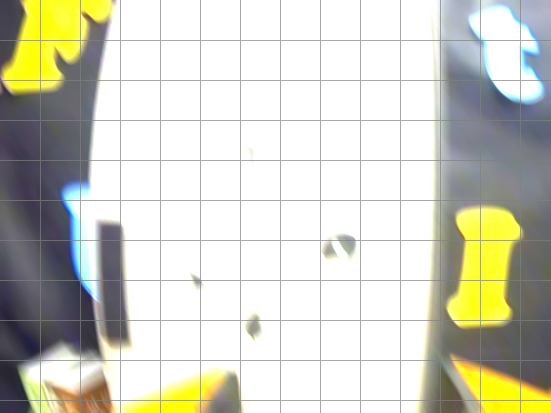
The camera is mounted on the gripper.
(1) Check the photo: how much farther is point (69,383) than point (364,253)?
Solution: 12.1 cm
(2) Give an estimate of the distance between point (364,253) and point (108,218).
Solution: 25.1 cm
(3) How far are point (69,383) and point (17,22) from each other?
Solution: 84.7 cm
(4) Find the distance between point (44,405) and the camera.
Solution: 50.6 cm
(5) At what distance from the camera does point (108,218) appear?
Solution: 38.8 cm
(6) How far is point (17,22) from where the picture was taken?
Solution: 75.1 cm
